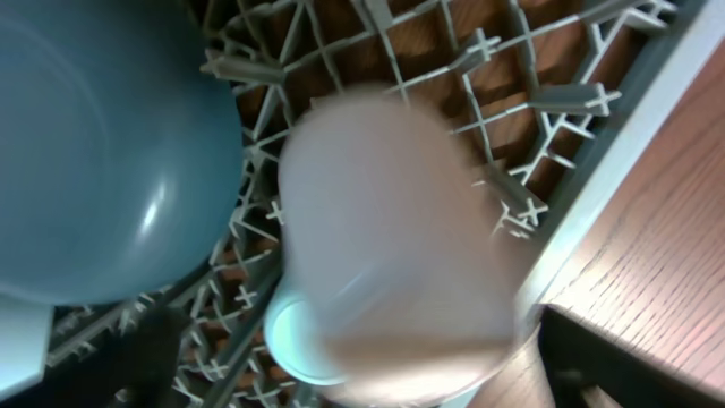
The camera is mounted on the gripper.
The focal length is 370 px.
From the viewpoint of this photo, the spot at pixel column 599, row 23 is 20.7 cm away.
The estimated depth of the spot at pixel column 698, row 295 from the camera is 25.1 cm.
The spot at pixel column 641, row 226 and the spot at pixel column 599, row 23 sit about 13.5 cm from each other.
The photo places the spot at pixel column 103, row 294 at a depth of 19.9 cm.
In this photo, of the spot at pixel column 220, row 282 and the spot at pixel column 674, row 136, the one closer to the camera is the spot at pixel column 674, row 136.
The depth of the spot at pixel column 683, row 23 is 19.4 cm.
